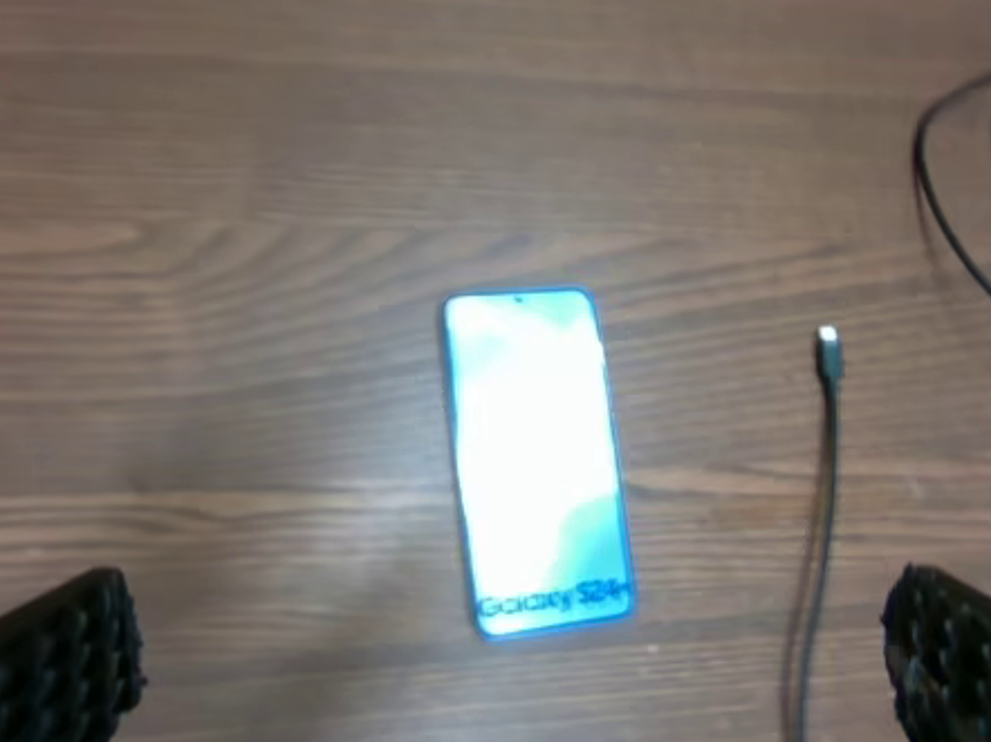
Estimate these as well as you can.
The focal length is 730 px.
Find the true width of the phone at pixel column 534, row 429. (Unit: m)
0.076 m
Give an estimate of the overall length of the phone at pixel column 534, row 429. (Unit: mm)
156 mm
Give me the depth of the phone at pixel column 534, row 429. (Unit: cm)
34.3 cm
